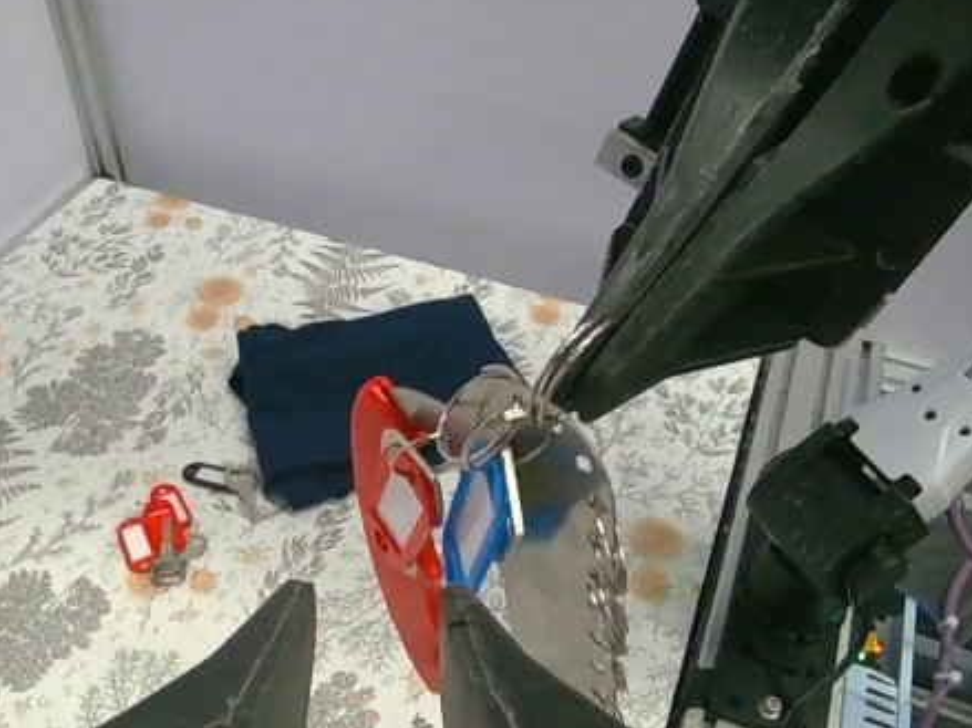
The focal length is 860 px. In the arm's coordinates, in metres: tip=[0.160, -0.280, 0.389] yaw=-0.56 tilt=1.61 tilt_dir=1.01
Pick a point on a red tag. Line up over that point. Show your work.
Red tag: pixel (397, 494)
Where the gripper would land: below the picture
Offset right in the picture ≈ 0.007 m
Offset up in the picture ≈ 0.053 m
Picture right, in the arm's axes = (cos(yaw), sin(yaw)) = (cos(-0.56), sin(-0.56)) = (0.847, -0.531)
Picture up, in the arm's axes = (-sin(yaw), cos(yaw)) = (0.531, 0.847)
Move = offset right × picture right + offset up × picture up = 0.007 × (0.847, -0.531) + 0.053 × (0.531, 0.847) = (0.034, 0.041) m
Goal = tip + move = (0.160, -0.280) + (0.034, 0.041) = (0.194, -0.239) m
Length of the move = √(0.034² + 0.041²) = 0.053 m
Lined up before the move (within 0.02 m)? 0.053 ≥ 0.02, so no
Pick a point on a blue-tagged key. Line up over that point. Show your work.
Blue-tagged key: pixel (486, 514)
Where the gripper would land: below the picture
Offset right in the picture ≈ 0.024 m
Offset up in the picture ≈ 0.027 m
Picture right, in the arm's axes = (cos(yaw), sin(yaw)) = (cos(-0.56), sin(-0.56)) = (0.847, -0.531)
Picture up, in the arm's axes = (-sin(yaw), cos(yaw)) = (0.531, 0.847)
Move = offset right × picture right + offset up × picture up = 0.024 × (0.847, -0.531) + 0.027 × (0.531, 0.847) = (0.035, 0.010) m
Goal = tip + move = (0.160, -0.280) + (0.035, 0.010) = (0.195, -0.270) m
Length of the move = √(0.035² + 0.010²) = 0.036 m
Lined up before the move (within 0.02 m)? 0.036 ≥ 0.02, so no
